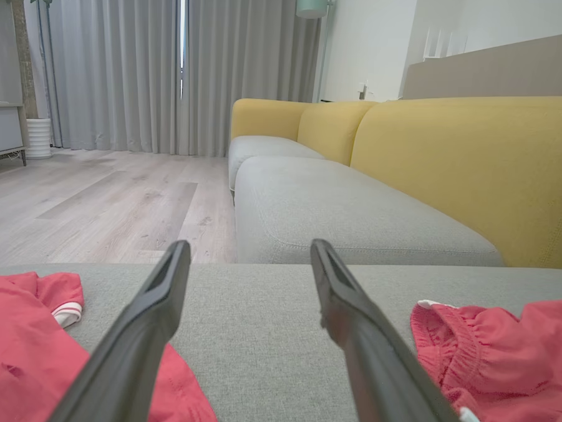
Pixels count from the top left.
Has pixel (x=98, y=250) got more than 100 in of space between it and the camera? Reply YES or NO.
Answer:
NO
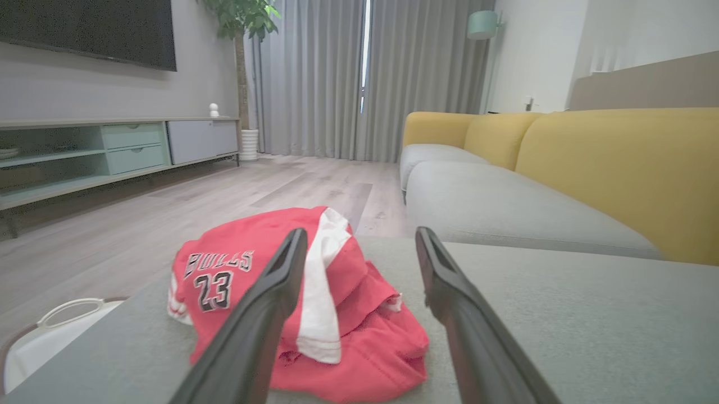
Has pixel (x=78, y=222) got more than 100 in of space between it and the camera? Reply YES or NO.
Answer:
NO
